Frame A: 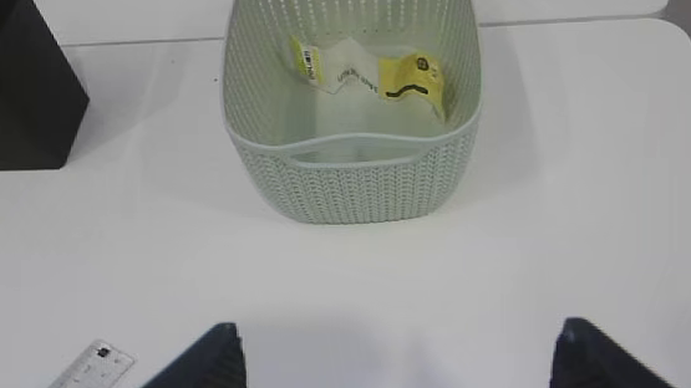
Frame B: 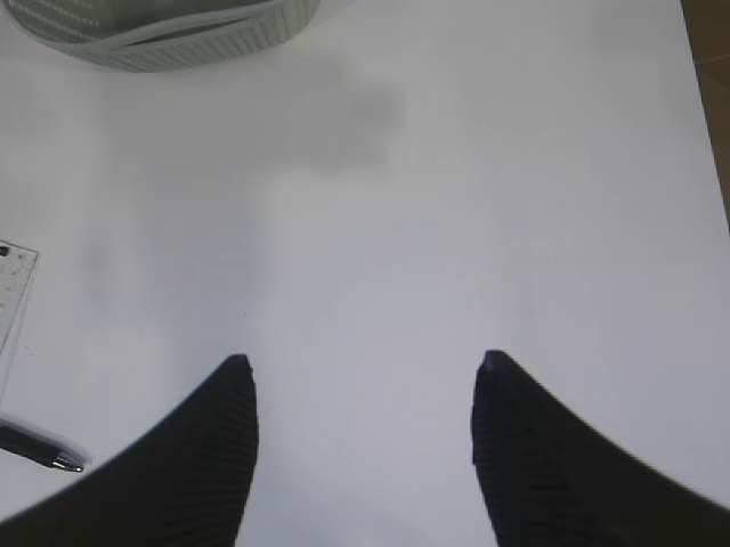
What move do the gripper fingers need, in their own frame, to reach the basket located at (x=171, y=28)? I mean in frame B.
7.5cm to the left, 6.1cm up and 15.3cm forward in the gripper frame.

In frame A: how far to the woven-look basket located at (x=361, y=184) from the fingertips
24.0cm in a straight line.

